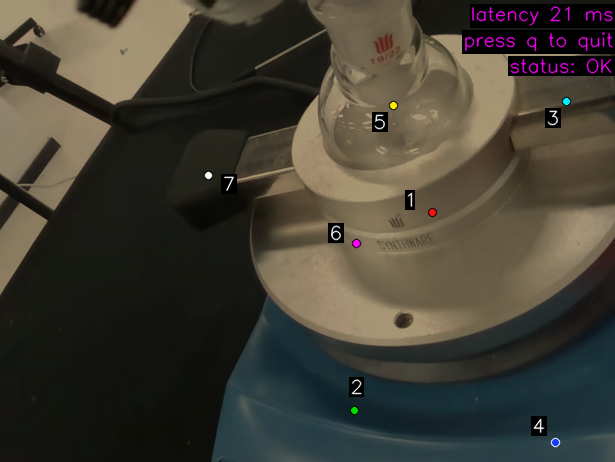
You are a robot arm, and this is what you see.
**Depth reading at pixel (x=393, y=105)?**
Approx. 17.9 centimeters.

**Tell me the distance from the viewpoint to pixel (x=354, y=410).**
Approx. 20.3 centimeters.

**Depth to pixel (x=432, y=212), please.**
Approx. 17.9 centimeters.

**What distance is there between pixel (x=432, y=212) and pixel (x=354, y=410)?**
Approx. 7.5 centimeters.

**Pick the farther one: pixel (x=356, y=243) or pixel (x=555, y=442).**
Pixel (x=356, y=243).

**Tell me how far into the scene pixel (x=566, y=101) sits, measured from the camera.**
Approx. 17.1 centimeters.

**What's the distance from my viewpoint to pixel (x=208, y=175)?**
Approx. 22.9 centimeters.

